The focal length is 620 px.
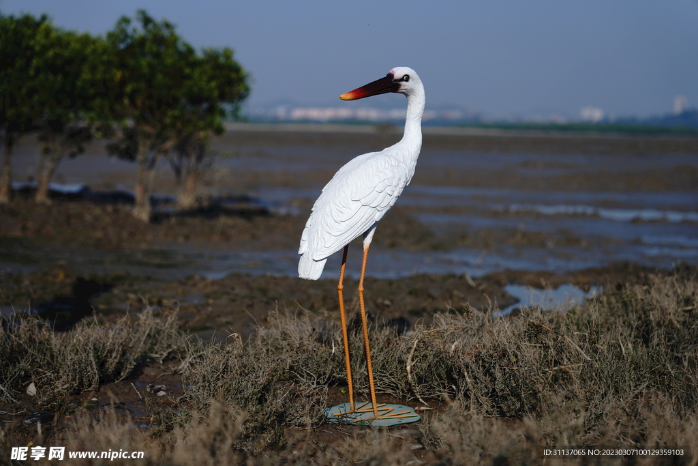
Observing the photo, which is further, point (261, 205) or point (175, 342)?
point (261, 205)

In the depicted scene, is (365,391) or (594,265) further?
(594,265)

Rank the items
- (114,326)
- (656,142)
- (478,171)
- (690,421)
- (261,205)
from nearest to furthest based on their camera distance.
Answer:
(690,421) → (114,326) → (261,205) → (478,171) → (656,142)

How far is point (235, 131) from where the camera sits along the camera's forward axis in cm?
7819

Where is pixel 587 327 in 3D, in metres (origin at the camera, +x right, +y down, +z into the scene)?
(2.24, 0.88, 5.85)

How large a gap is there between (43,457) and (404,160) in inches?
129

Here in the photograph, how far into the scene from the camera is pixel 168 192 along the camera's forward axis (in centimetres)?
2136

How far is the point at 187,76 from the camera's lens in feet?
45.2

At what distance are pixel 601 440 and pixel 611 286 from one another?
4.95 meters

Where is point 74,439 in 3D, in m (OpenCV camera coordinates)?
(-1.65, 1.24, 3.74)

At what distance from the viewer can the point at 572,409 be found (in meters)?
4.13

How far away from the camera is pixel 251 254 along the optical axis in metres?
12.2

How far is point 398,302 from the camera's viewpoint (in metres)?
8.80

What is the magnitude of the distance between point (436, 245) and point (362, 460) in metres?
10.0

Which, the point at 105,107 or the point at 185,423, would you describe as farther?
the point at 105,107

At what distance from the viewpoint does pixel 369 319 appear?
6.74 metres

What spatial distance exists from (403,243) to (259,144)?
36.8 metres

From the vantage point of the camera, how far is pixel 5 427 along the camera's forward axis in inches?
176

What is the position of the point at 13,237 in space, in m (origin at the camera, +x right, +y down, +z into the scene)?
(-6.49, 0.08, 12.03)

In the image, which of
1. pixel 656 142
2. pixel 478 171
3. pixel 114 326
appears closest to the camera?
pixel 114 326

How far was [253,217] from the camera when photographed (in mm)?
15828

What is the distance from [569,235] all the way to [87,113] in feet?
38.7

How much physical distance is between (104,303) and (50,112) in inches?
331
